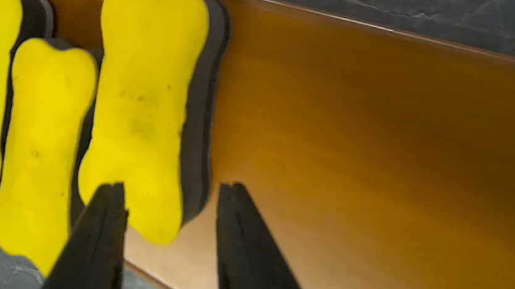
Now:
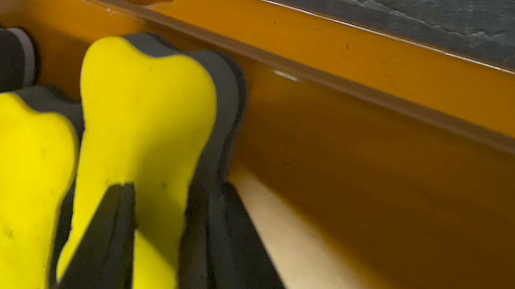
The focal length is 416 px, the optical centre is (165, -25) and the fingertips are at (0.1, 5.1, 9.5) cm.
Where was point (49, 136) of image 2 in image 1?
[73, 66]
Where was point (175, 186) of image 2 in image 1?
[177, 87]
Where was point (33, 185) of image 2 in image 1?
[59, 108]
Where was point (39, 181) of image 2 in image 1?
[64, 104]
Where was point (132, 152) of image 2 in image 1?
[143, 67]
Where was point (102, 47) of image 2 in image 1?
out of view
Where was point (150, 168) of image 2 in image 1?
[158, 76]
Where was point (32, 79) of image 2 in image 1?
[51, 34]
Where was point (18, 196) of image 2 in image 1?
[44, 120]
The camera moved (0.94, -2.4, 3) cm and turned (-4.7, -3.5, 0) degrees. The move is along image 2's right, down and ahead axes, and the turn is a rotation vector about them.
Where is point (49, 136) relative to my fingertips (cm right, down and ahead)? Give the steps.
In image 1: (73, 66)
Lens distortion: small
Corrected for the turn = (73, 66) rotated by (4.7, 3.5, 0) degrees = (100, 30)
Disparity in y = 30 - 136 = -106 px
Pixels from centre = 30 - (-25) = 55 px
Depth = (focal length * move down - pixels from centre * move ahead) / disparity = (416 * (-2.4) - 55 * 3) / (-106) = (-998.4 - 165) / (-106) = -1163.4 / (-106) = 11.0 cm
Right of the camera ~ -3.1 cm
Down from the camera ~ 4.0 cm
Offset = (right, down, depth) - fingertips = (-3.1, 4.0, 11.0) - (0.1, 5.1, 9.5) = (-3.2, -1.1, 1.5) cm
Is that point where the fingertips would close? no
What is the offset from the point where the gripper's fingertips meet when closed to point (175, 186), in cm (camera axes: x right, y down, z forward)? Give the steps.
In image 1: (177, 87)
Lens distortion: small
Corrected for the turn = (177, 87) rotated by (4.7, 3.5, 0) degrees = (202, 51)
Disparity in y = 51 - 186 = -135 px
Pixels from centre = 51 - (-25) = 76 px
Depth = (focal length * move down - pixels from centre * move ahead) / disparity = (416 * (-2.4) - 76 * 3) / (-135) = (-998.4 - 228) / (-135) = -1226.4 / (-135) = 9.1 cm
Right of the camera ~ 0.2 cm
Down from the camera ~ 4.3 cm
Offset = (right, down, depth) - fingertips = (0.2, 4.3, 9.1) - (0.1, 5.1, 9.5) = (0.1, -0.8, -0.4) cm
Is that point where the fingertips would close? yes
